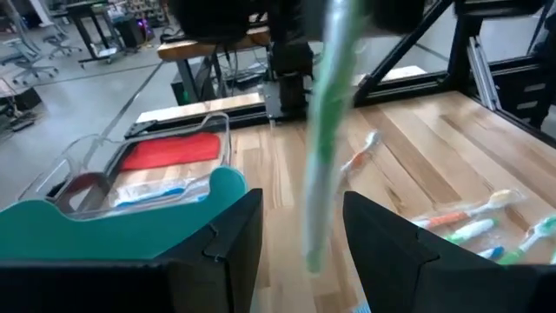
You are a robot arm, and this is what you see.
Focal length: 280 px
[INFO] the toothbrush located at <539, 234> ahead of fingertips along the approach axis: 16.7 cm
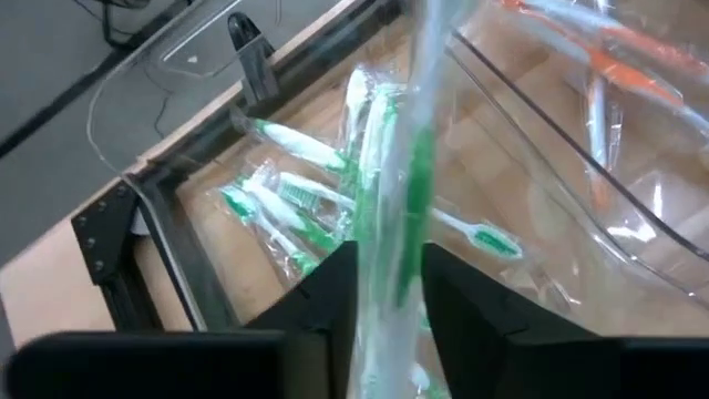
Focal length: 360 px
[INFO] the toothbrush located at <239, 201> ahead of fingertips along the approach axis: 11.9 cm
